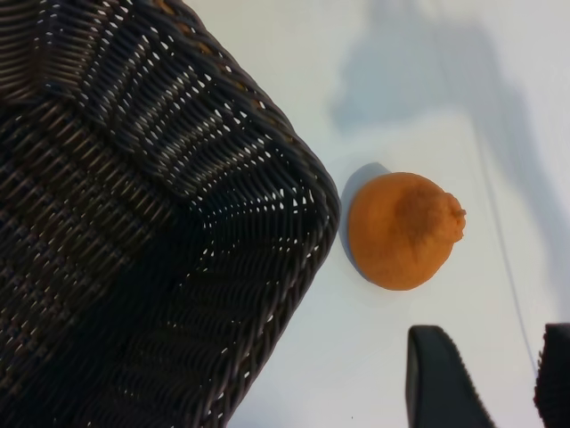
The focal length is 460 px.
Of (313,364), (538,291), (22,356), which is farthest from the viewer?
(538,291)

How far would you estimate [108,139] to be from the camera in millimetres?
198

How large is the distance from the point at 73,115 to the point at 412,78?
0.689 feet

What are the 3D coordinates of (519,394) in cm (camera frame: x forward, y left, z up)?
(35.0, -17.3, -14.5)

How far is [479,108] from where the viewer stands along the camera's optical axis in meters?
0.345

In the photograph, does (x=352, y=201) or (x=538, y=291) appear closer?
(x=352, y=201)

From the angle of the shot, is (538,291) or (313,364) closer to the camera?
(313,364)

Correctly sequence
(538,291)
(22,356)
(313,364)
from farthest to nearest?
(538,291) → (313,364) → (22,356)

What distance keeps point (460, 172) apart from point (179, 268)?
21.2 cm

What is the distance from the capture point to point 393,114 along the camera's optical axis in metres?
0.292

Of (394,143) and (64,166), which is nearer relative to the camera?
(64,166)

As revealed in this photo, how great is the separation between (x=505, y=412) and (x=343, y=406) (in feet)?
0.523

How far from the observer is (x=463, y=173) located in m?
0.327

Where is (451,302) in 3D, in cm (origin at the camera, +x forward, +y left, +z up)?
(31.0, -10.8, -6.7)

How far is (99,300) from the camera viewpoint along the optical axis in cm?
19.1

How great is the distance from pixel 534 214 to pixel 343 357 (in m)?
0.222

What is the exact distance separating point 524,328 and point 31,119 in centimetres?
35.8

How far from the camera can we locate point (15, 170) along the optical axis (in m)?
0.178

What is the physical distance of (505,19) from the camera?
373mm

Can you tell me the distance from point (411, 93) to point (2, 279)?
0.817 feet

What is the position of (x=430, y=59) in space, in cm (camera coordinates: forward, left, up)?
(31.7, -9.6, 9.8)

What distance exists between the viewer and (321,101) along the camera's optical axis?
0.259 metres

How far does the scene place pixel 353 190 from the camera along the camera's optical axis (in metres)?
0.264
